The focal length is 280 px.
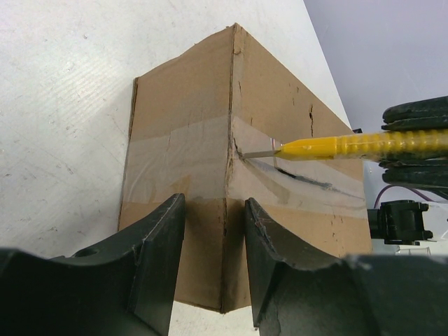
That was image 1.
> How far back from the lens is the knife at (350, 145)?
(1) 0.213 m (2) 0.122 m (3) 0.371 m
2
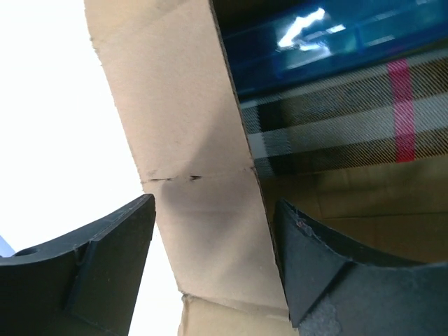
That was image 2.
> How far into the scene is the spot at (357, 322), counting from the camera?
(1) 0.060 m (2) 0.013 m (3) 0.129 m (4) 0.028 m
1
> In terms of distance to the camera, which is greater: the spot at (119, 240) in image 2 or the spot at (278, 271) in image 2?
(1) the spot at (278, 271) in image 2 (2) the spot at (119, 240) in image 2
1
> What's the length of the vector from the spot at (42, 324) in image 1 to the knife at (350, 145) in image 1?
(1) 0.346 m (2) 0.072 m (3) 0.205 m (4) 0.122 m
4
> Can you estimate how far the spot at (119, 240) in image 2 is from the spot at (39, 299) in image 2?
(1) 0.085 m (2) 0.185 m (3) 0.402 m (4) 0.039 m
4
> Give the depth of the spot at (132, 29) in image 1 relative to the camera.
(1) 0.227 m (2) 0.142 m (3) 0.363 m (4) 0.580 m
1
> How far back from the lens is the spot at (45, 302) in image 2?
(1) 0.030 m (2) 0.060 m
2
